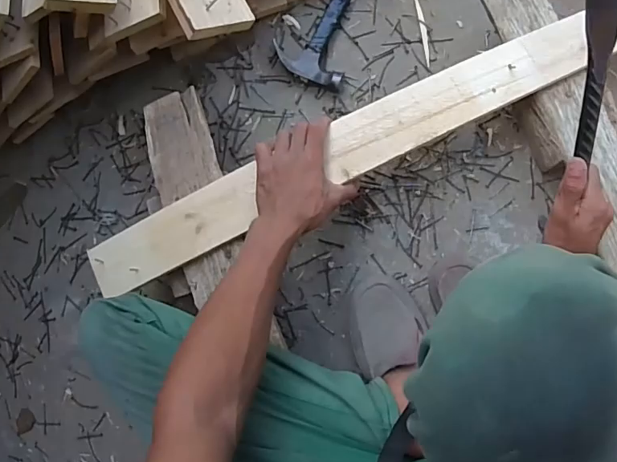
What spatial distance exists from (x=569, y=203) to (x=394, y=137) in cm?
23.7

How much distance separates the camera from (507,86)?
1.898 feet

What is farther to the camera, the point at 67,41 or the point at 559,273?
the point at 67,41

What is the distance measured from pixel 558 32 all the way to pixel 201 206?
52.5 cm

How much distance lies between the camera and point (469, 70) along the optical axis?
0.592 metres

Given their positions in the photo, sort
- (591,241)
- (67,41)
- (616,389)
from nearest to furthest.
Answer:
1. (616,389)
2. (591,241)
3. (67,41)

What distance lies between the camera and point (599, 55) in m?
0.347

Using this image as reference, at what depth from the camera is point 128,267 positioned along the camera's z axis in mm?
624

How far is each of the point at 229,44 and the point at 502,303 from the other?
699mm

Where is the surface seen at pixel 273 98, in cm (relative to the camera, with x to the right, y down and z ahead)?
(-5.8, -20.4, 75.0)

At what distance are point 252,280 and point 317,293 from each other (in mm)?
229

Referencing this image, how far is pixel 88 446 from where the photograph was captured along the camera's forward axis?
29.80 inches

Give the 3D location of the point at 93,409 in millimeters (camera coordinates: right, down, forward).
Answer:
(-381, 311, 760)

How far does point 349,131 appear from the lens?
1.971ft

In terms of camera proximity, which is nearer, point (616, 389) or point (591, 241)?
point (616, 389)

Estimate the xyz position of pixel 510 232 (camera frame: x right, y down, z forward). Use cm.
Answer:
(28.7, 0.5, 66.4)

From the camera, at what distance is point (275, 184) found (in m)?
0.573

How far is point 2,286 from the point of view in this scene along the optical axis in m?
0.823

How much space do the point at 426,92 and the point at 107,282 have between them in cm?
49.1

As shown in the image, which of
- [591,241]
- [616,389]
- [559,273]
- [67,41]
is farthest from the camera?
[67,41]

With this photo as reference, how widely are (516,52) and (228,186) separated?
0.415 meters

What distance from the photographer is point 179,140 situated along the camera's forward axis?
0.653m

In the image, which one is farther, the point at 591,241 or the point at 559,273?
the point at 591,241
